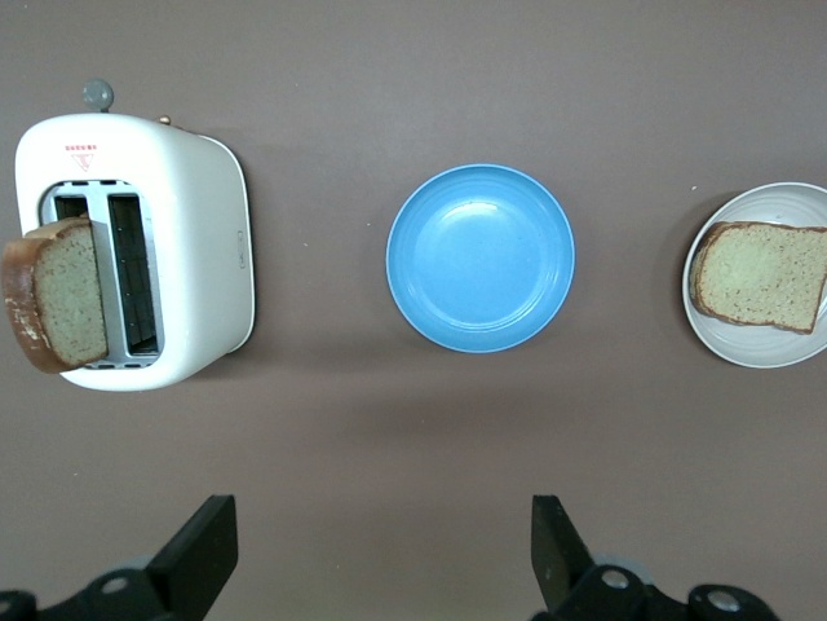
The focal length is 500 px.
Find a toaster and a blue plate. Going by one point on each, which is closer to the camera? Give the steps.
Toaster: pixel (159, 188), depth ≈ 38.5 cm
Blue plate: pixel (481, 242), depth ≈ 54.3 cm
Comparison: 38.5 < 54.3
Closer to the camera: toaster
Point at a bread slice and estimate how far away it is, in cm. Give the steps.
Location: (49, 268)
Edge pixels: (42, 227), (63, 370)
Size in the image = √((63 - 42)² + (370 - 227)²) = 145 px
Physical size ≈ 10.3 cm
Depth = focal length · physical size / size in the image = 500 · 10.3 / 145 = 35.5 cm
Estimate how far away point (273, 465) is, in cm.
60.2
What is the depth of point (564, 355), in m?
0.572
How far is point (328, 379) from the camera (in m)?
0.581
